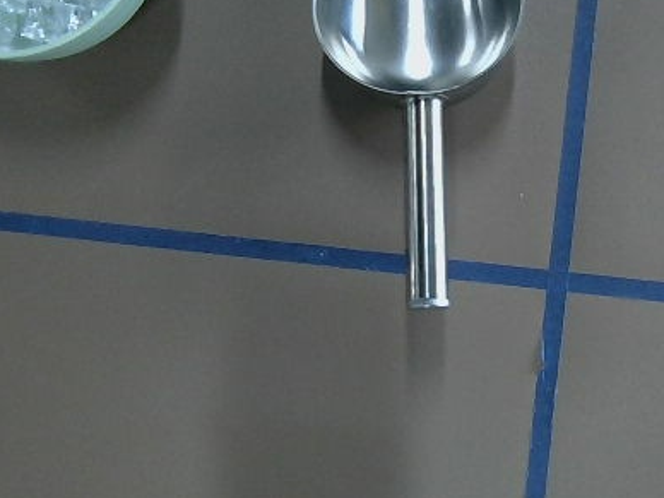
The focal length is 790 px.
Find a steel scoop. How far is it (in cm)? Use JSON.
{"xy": [416, 2], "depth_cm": 38.0}
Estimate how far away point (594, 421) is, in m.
0.388
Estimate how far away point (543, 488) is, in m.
0.387
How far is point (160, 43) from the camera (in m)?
0.406
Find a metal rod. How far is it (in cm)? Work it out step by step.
Position in the image: (426, 281)
Endpoints: (422, 98), (429, 306)
Size in pixels = √((429 − 422)² + (306 − 98)²) = 208 px
True size ≈ 9.4 cm
Distance = focal length × true size ÷ size in pixels = 790 × 9.4 ÷ 208 = 35.7 cm
